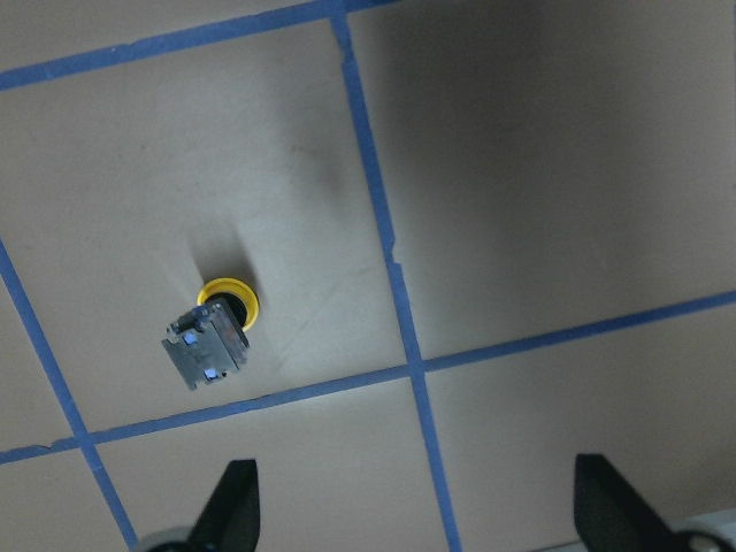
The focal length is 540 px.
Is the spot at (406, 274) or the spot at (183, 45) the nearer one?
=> spot at (183, 45)
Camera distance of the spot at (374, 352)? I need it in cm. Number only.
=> 41.0
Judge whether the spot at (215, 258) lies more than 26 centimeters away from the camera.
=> yes
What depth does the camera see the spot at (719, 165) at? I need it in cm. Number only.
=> 37.2
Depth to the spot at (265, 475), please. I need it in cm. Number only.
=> 44.7
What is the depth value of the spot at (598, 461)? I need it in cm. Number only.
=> 13.5
